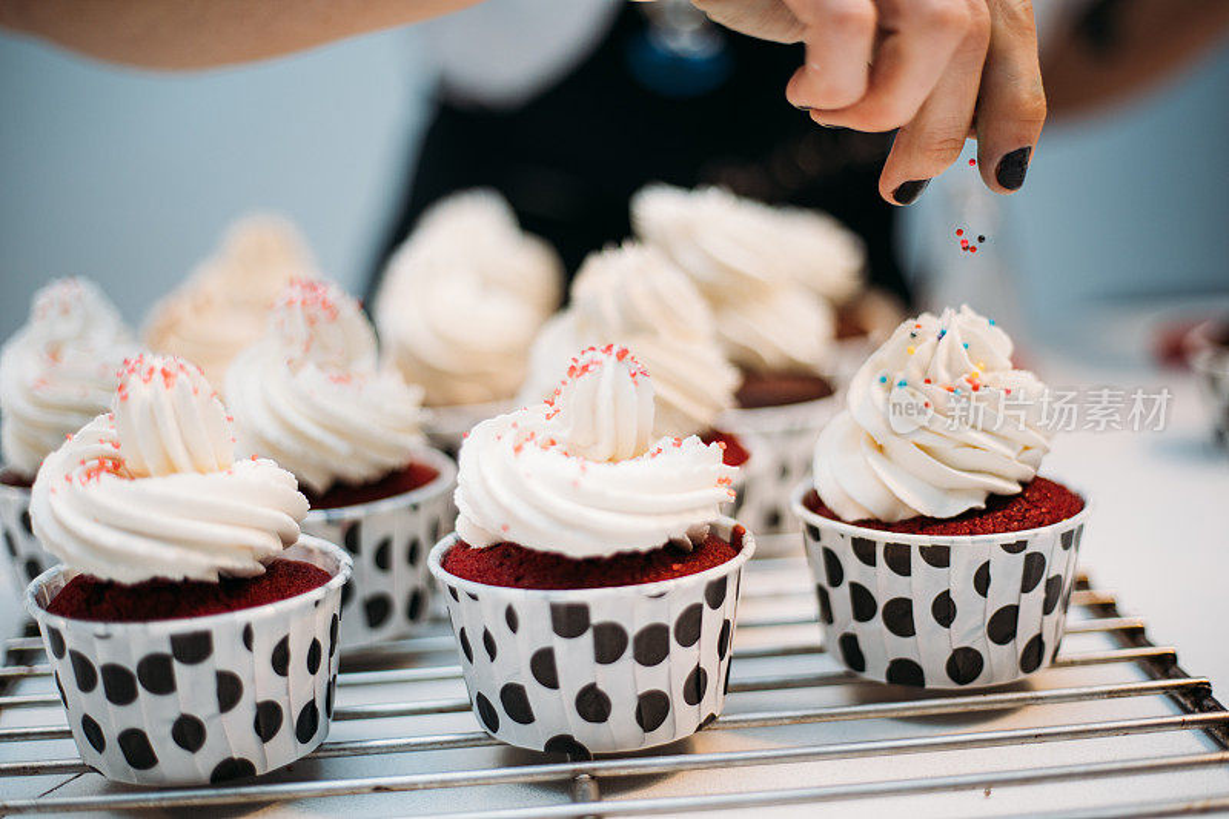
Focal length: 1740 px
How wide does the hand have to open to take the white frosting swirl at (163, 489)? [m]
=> 0.059 m.
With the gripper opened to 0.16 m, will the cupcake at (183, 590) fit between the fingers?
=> Yes.
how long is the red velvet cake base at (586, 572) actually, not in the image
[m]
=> 0.066 m.
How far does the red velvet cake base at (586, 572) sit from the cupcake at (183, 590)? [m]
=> 0.088 m.
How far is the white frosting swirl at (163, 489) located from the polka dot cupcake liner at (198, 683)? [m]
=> 0.043 m.
